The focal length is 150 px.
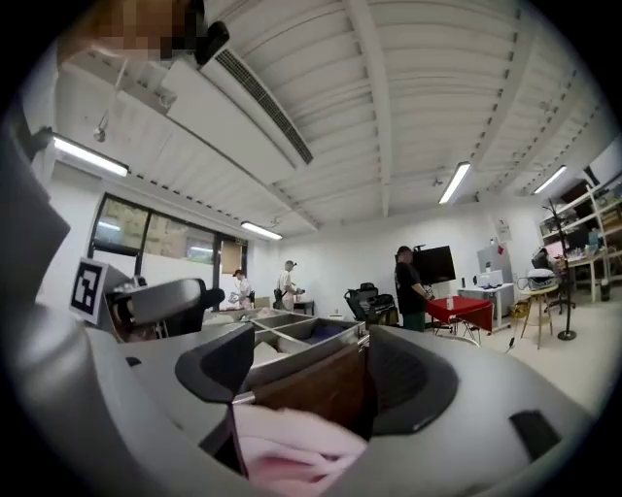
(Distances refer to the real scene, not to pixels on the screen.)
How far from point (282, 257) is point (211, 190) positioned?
9.271 feet

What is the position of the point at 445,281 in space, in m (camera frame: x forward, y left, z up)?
(2.376, -2.709, -0.623)

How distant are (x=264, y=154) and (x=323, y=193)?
4.989 ft

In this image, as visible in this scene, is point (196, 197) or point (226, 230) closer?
point (196, 197)

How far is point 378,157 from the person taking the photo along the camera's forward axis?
1859mm

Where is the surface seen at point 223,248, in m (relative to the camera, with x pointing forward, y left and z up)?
(3.570, 2.439, 0.048)

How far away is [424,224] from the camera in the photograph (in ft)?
9.921

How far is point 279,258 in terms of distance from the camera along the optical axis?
4.615 m

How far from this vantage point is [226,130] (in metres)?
1.007

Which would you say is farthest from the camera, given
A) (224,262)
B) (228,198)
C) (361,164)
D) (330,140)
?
(224,262)

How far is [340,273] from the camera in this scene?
12.288ft

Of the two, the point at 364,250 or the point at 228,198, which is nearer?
the point at 228,198

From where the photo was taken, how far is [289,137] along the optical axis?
3.984 ft

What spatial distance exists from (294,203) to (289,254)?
1.937m

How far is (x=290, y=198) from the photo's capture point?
2783mm

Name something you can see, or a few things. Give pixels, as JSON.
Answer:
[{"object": "pink cloth", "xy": [292, 447]}]

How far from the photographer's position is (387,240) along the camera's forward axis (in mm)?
3373

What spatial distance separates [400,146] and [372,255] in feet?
8.068
